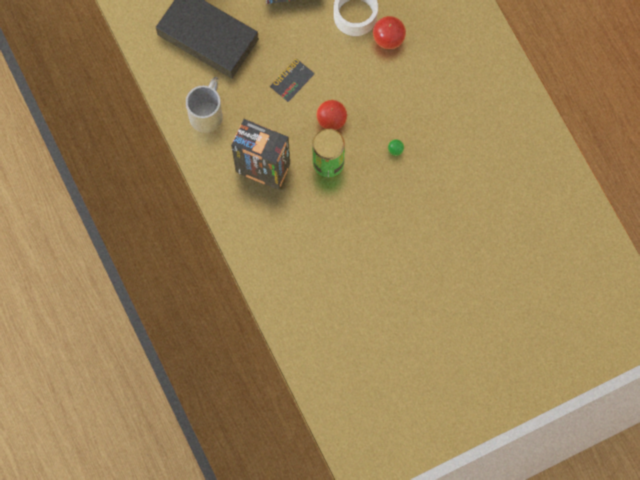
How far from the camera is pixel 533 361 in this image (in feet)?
11.606

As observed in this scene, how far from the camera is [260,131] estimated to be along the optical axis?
3491 mm

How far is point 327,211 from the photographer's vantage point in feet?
11.896

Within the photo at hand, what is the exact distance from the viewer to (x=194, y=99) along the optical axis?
365.1 cm

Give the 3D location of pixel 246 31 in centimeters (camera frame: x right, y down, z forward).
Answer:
(-15.4, -43.6, 368.6)

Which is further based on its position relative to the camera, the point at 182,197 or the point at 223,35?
the point at 182,197

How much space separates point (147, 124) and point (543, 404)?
4.625 feet

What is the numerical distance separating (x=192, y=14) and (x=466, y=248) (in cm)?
75.6

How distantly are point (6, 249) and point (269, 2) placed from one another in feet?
3.395

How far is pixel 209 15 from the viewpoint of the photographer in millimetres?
3696

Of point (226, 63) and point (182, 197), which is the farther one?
point (182, 197)

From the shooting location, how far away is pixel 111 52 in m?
4.479

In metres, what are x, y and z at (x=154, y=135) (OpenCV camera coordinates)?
(-0.415, -0.262, 4.418)

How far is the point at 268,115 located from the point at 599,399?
0.923 meters

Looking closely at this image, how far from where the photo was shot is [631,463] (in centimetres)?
418.5

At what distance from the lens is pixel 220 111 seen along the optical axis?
362.7 cm
